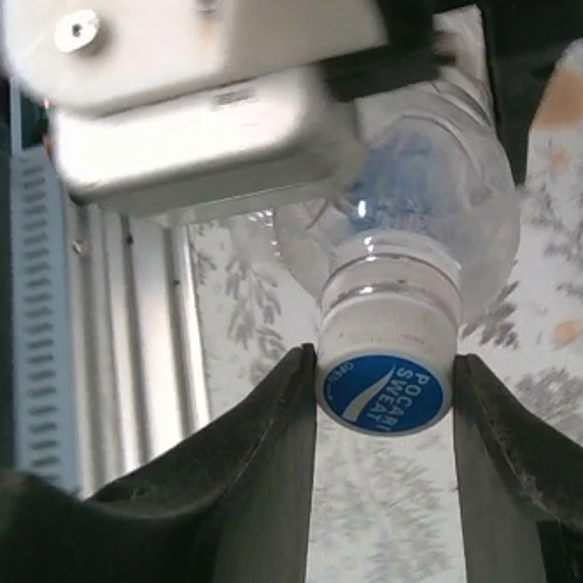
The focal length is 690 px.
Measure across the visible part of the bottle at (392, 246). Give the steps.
True size ≈ 6.2 cm
Edges: (293, 274), (519, 211)
Size in pixels = √((519 − 293)² + (274 − 211)²) = 235 px
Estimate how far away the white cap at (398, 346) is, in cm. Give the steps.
True size ≈ 2.7 cm
Edges: (319, 340), (453, 351)
Size in pixels = √((453 − 319)² + (351 − 340)²) = 134 px
Depth = focal length × true size ÷ size in pixels = 690 × 2.7 ÷ 134 = 13.9 cm
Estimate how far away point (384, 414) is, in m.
0.105
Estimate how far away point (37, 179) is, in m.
0.495
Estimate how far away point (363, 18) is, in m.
0.084
